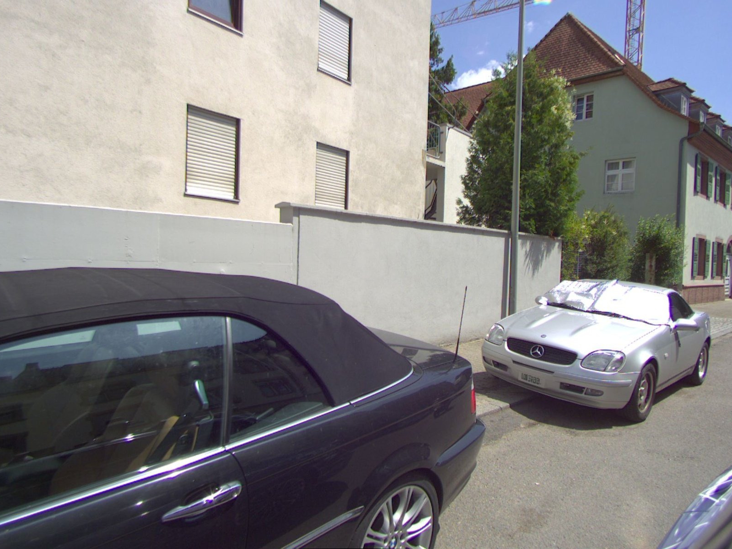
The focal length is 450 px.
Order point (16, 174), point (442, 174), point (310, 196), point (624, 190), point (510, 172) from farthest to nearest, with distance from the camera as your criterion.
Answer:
point (624, 190), point (442, 174), point (510, 172), point (310, 196), point (16, 174)

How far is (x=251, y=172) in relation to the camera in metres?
7.66

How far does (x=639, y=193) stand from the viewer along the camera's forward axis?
64.3 feet

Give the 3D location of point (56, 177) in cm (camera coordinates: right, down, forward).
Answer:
(-386, -116, 549)

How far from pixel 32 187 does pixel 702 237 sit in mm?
23844

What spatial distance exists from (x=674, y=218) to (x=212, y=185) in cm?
1894

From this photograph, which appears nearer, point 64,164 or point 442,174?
point 64,164

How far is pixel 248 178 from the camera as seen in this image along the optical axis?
7.62 metres

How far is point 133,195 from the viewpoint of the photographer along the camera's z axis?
6214mm

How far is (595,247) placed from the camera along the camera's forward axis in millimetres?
12495

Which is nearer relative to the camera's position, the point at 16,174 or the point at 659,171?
the point at 16,174

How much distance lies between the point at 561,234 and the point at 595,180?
39.5 ft

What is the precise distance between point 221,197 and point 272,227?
243 cm

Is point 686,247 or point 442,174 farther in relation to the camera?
point 686,247

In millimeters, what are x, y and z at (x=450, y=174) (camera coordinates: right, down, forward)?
(2325, -2665, 12665)

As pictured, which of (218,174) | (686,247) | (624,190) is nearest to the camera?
(218,174)

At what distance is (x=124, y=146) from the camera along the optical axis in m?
6.09

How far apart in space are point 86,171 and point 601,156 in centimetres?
2075

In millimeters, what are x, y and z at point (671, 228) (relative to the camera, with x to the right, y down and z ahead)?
(10377, -1527, 15857)

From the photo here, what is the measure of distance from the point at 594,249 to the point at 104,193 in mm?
11747

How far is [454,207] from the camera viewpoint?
42.3 feet

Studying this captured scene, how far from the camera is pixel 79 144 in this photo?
18.6ft

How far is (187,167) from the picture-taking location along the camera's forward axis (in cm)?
684
